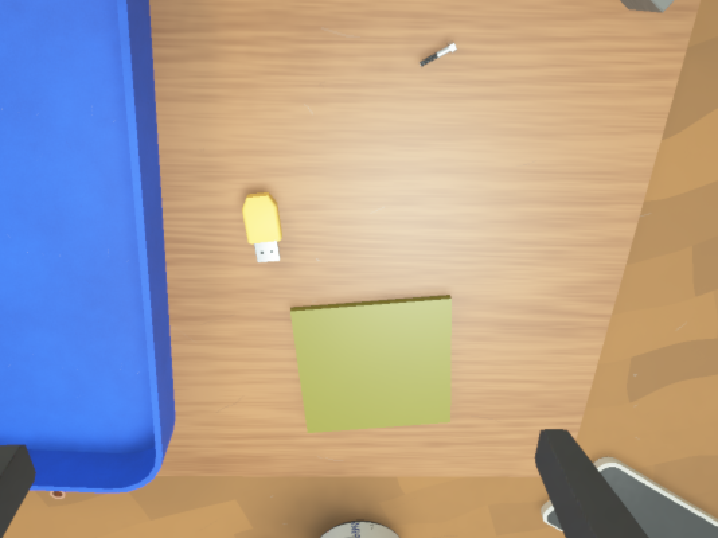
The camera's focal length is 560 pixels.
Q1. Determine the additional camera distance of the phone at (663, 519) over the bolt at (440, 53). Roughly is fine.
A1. 6 inches

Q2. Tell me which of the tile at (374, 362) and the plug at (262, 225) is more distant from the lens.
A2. the tile

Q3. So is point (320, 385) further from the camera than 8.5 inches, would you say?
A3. yes

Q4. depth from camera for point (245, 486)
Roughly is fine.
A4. 15 inches

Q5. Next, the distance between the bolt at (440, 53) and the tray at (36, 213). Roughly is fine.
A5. 9 inches

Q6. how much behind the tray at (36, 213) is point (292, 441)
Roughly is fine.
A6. 3 inches

